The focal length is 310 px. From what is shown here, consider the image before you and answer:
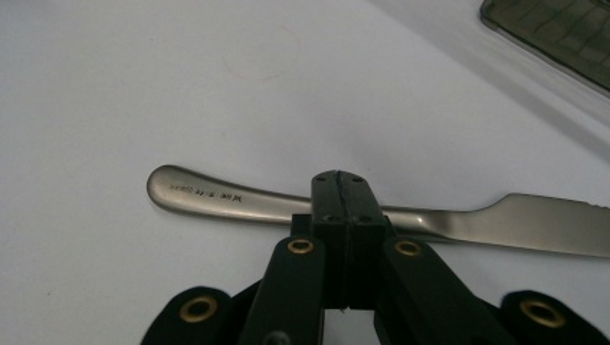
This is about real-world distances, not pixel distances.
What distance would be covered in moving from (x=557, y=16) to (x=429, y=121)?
0.08 meters

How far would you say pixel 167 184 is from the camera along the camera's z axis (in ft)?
0.41

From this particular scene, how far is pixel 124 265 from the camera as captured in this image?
113 mm

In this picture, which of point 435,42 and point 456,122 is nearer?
point 456,122

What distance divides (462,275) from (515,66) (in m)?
0.10

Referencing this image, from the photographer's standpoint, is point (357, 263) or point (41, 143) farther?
point (41, 143)

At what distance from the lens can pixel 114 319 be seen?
0.10 meters

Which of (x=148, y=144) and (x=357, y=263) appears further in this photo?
(x=148, y=144)

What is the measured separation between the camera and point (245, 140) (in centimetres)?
13.4

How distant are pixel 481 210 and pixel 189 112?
0.13 m

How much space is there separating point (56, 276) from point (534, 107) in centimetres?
20.2

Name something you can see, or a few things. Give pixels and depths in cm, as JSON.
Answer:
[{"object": "knife", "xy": [402, 216], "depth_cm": 9.6}]

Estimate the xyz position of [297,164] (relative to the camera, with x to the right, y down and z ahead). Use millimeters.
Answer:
(-3, -3, 128)

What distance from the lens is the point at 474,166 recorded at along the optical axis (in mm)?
124

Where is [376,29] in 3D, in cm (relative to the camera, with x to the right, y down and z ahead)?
(3.7, -7.4, 16.0)

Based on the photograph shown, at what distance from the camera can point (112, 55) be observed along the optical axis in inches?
6.33

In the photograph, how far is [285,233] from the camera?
0.10 metres

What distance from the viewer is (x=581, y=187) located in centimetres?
11.8
